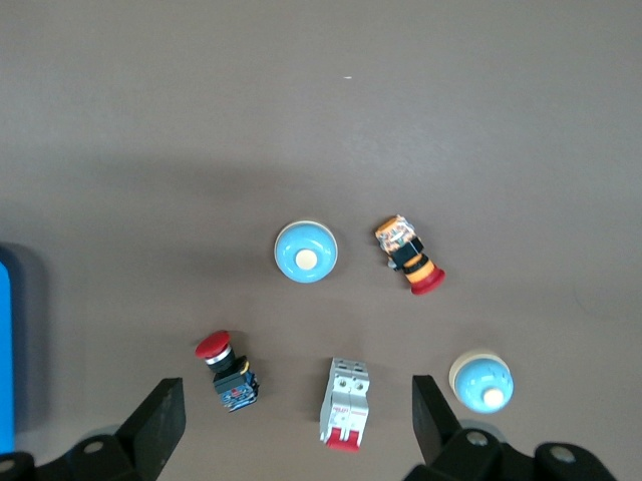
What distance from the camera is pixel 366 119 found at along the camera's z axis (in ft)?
1.232

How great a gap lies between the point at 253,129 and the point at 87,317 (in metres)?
0.267

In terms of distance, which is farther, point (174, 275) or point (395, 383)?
point (395, 383)

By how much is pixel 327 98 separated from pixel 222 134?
108 millimetres

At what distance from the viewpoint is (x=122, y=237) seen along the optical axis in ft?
1.297

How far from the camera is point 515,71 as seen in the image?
0.368 m

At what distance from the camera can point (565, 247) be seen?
0.404 metres

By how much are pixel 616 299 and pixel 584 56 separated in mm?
253

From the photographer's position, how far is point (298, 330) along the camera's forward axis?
41.9 cm

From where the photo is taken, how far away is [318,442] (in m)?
0.449

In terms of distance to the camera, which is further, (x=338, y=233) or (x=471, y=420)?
(x=471, y=420)

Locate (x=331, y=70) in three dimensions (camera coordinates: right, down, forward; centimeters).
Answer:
(0.8, -16.2, 36.6)

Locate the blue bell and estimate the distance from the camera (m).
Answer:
(306, 250), 0.360 m

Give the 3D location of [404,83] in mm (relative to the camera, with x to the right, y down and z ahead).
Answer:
(78, -151, 369)

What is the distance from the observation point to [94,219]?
0.391 metres

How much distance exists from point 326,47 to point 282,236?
0.183 m

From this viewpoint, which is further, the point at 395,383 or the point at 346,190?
the point at 395,383

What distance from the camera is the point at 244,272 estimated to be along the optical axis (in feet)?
1.327
